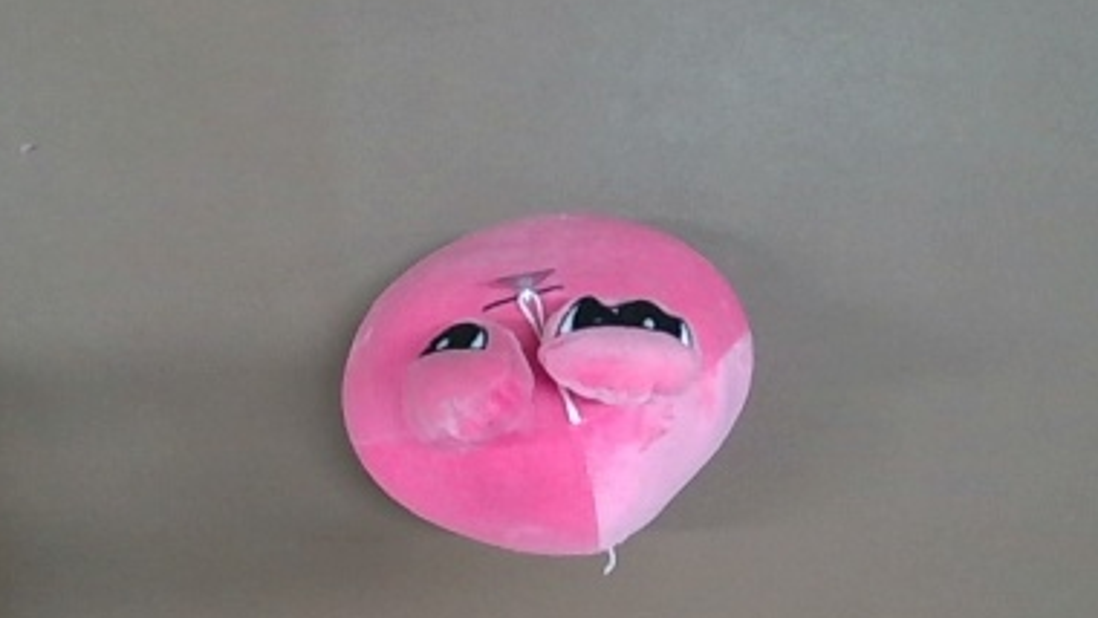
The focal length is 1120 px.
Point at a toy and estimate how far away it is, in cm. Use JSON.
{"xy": [547, 376], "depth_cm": 42.5}
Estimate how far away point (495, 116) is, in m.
0.558
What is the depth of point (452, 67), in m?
0.553
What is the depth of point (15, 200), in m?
0.575
